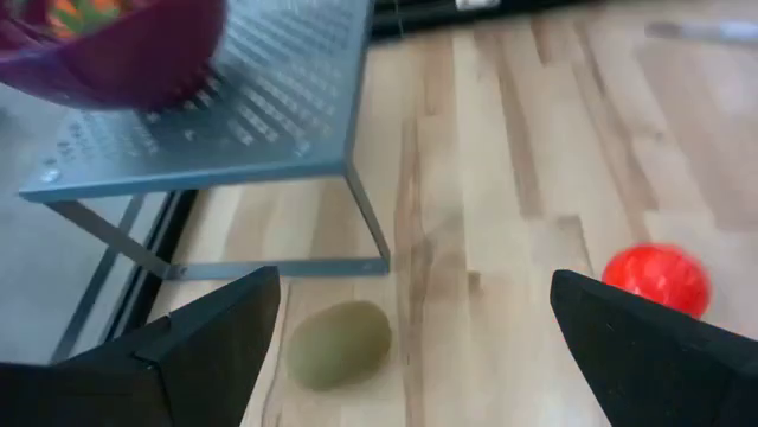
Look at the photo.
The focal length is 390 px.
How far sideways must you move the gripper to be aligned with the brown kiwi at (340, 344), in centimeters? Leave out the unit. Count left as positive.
4
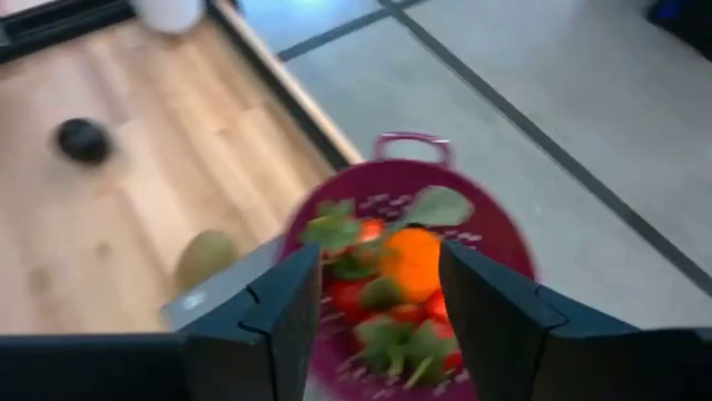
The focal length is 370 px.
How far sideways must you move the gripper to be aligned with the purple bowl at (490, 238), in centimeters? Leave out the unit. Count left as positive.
-8
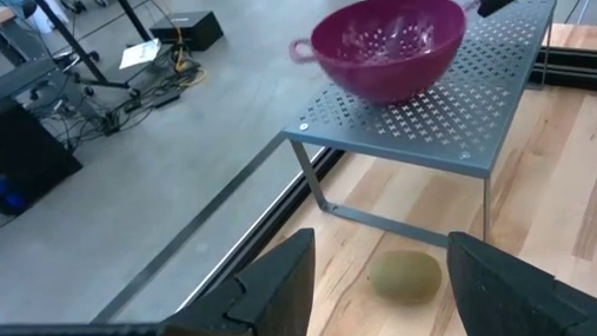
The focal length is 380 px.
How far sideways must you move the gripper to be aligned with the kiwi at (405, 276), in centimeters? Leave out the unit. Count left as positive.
-4
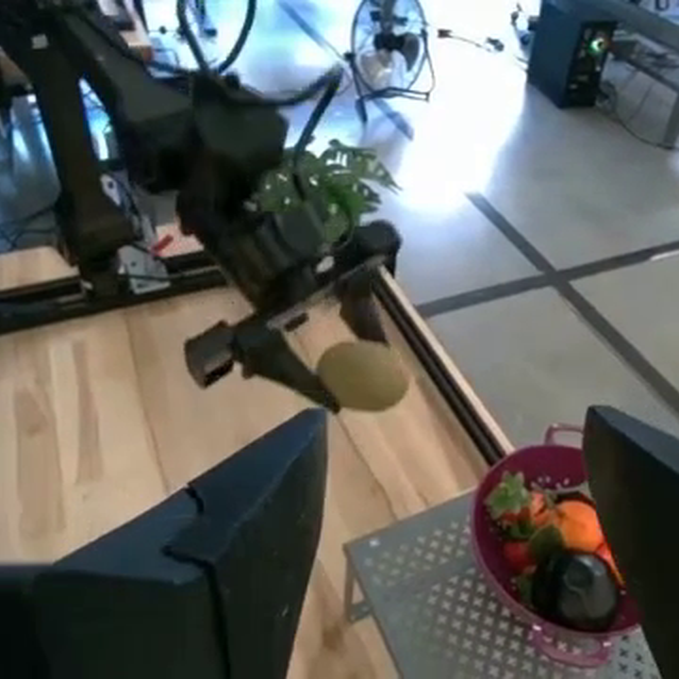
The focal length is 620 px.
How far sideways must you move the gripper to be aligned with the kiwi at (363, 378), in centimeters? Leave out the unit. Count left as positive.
4
